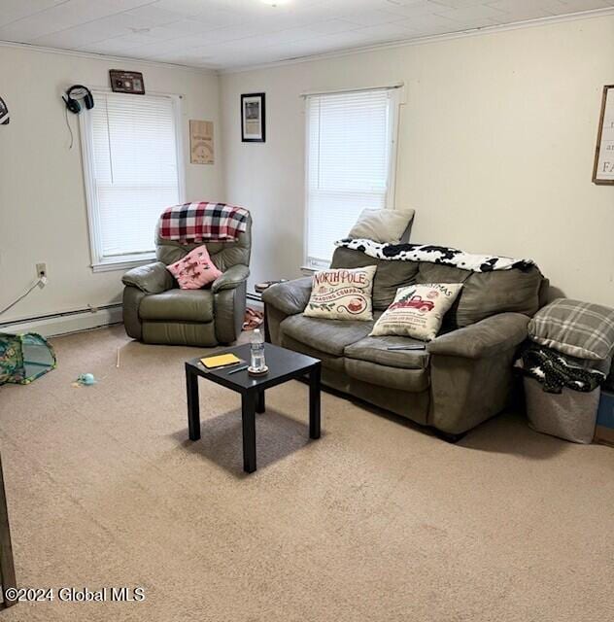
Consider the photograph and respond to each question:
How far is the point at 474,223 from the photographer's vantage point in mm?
3807

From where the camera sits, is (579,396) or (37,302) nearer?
(579,396)

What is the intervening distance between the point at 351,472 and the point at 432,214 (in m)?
2.09

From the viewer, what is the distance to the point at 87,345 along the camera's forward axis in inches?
176

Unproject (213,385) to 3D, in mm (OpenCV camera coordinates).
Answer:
(-610, 484, 3686)

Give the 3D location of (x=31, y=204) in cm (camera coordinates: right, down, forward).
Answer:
(-214, -83, 441)

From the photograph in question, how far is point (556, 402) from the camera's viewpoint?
2.95m

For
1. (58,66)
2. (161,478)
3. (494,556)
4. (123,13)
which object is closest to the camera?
(494,556)

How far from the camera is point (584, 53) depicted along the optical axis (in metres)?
3.16

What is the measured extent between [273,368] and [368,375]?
62 cm

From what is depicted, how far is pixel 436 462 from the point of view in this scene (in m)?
2.79

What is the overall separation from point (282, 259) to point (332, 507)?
10.3 feet

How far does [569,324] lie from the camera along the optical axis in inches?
118

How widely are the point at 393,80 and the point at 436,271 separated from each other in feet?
4.79

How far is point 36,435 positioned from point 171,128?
3198 mm

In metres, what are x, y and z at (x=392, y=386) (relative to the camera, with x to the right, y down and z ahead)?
(0.46, 0.41, 3.06)

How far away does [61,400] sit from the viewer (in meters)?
3.44

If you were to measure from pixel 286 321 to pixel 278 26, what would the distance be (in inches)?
73.0

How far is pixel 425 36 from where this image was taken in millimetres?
3766

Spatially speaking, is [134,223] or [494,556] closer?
[494,556]

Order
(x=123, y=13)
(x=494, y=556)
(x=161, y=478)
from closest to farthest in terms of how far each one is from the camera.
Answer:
(x=494, y=556) < (x=161, y=478) < (x=123, y=13)

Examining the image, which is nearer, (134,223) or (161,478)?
(161,478)

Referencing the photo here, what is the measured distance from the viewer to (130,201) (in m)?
5.04
